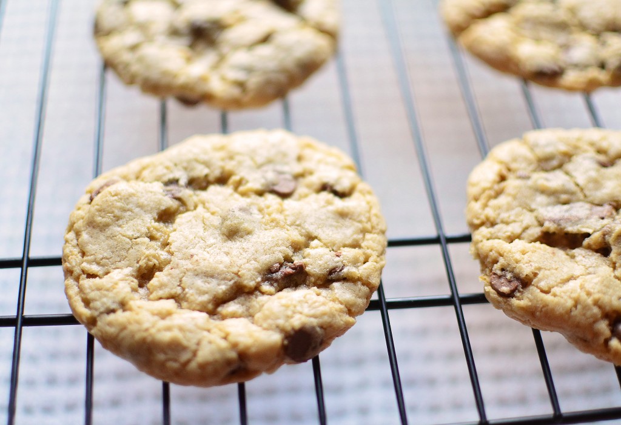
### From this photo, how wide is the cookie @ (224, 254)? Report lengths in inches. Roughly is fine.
approx. 3 in

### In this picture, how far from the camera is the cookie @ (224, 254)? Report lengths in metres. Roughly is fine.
approx. 0.21 m

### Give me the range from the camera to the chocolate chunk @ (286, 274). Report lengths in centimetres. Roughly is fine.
approx. 21 cm

